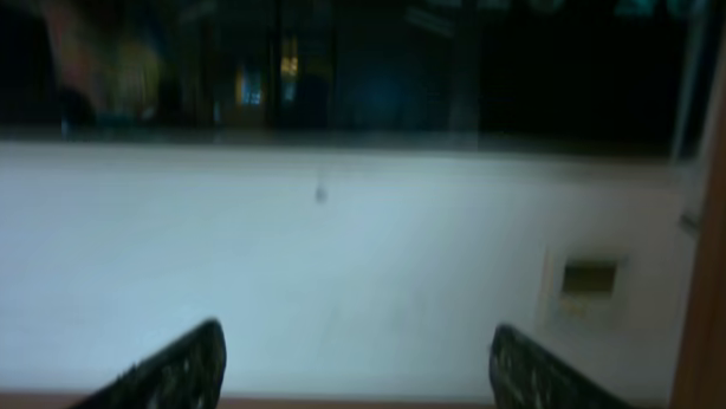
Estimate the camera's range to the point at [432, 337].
61.1 centimetres

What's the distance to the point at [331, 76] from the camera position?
57.8 centimetres

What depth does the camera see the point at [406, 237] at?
57.7 centimetres

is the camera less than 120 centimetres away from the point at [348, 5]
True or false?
True

